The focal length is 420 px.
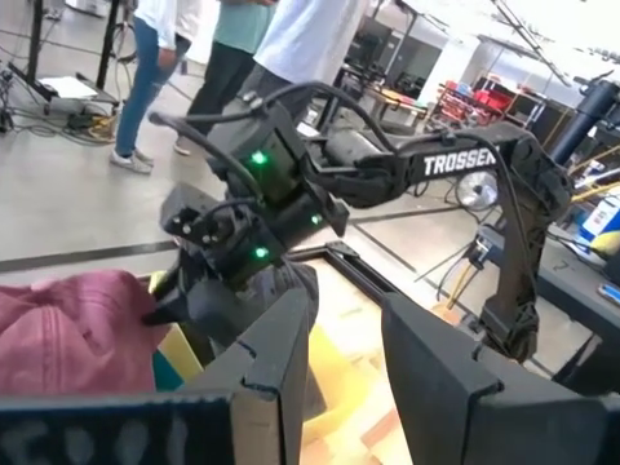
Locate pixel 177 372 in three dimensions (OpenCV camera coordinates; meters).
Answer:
(-0.144, 0.153, 0.453)

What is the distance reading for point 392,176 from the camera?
0.40m

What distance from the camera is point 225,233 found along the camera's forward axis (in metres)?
0.36

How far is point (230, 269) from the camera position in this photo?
0.37m

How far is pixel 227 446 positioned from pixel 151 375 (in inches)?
16.51

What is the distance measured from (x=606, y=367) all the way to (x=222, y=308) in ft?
3.00

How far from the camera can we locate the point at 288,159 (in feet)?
1.14

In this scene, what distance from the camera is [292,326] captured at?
82 millimetres

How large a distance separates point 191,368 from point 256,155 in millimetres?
253

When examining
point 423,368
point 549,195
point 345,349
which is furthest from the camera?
point 345,349

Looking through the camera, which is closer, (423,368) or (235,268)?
(423,368)

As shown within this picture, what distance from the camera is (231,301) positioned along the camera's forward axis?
36.3 cm

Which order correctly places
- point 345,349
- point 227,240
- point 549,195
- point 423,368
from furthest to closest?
point 345,349 → point 549,195 → point 227,240 → point 423,368

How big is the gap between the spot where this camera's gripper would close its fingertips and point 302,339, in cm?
2.9

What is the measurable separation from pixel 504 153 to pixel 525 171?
0.04 meters

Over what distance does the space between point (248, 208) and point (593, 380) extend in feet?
3.12

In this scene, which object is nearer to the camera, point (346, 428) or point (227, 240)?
point (227, 240)

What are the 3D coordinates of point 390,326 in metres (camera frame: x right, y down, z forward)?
(0.018, 0.021, 0.094)

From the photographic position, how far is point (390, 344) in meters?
0.10

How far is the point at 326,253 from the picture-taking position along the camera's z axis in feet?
3.07

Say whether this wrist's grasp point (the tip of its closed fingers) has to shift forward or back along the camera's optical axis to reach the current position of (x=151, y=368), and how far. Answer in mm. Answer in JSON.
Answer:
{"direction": "forward", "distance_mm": 304}

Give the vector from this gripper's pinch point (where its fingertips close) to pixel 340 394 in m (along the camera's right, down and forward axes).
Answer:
(0.031, 0.202, 0.462)

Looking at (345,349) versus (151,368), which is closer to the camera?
(151,368)

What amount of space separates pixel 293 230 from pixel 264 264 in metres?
0.04

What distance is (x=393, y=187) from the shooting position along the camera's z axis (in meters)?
0.40

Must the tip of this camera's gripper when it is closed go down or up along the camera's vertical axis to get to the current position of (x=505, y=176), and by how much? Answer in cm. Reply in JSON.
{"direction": "up", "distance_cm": 8.3}

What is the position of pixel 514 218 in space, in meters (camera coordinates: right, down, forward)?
(0.243, -0.016, 0.494)
